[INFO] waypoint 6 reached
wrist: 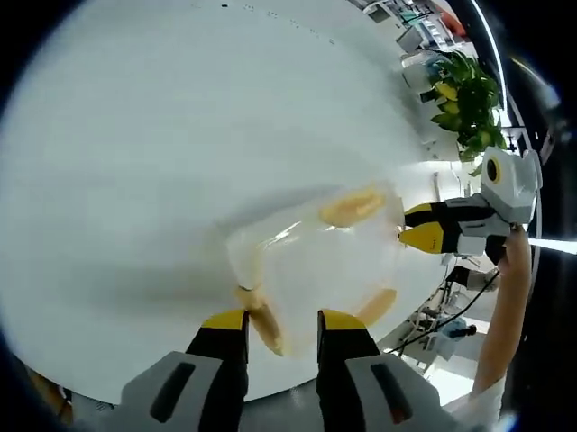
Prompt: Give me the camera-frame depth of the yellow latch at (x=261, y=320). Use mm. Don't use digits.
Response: One hundred sixteen millimetres

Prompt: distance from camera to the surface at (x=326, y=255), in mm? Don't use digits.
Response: Two hundred nine millimetres

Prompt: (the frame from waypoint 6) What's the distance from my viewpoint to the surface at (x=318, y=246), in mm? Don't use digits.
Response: Two hundred millimetres

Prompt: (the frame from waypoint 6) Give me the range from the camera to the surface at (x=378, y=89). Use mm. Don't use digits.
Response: Two hundred eighty-four millimetres

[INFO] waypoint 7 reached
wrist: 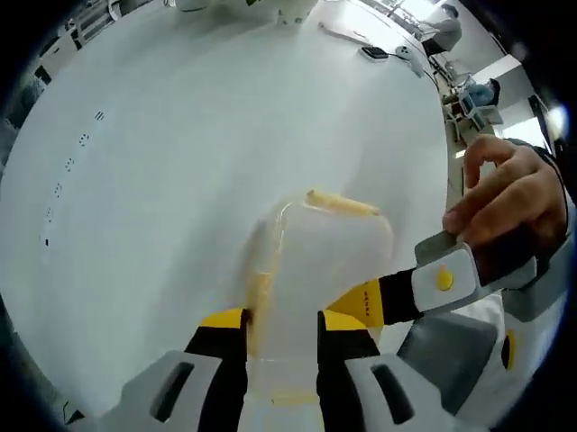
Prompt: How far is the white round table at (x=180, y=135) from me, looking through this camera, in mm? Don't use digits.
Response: One hundred seventy-seven millimetres

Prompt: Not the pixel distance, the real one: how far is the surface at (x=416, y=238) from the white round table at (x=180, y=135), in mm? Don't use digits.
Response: Three hundred fifty-three millimetres

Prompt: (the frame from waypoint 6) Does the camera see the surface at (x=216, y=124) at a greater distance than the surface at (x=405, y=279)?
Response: No

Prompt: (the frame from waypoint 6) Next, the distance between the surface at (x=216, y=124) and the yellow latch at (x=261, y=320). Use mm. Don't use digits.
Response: One hundred sixty-four millimetres

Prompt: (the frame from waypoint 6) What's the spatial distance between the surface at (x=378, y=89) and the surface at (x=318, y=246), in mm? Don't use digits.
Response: Three hundred forty-one millimetres

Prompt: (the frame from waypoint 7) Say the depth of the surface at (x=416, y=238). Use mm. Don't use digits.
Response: Two hundred forty-seven millimetres

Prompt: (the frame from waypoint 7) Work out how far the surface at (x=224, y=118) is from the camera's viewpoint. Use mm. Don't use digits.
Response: One hundred ninety-two millimetres

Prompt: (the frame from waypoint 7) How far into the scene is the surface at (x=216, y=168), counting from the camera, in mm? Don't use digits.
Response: One hundred eighty-four millimetres

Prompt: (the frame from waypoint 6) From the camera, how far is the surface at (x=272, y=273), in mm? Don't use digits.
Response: One hundred seventy-two millimetres

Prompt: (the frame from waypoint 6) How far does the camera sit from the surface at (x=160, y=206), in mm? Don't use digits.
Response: One hundred thirty millimetres

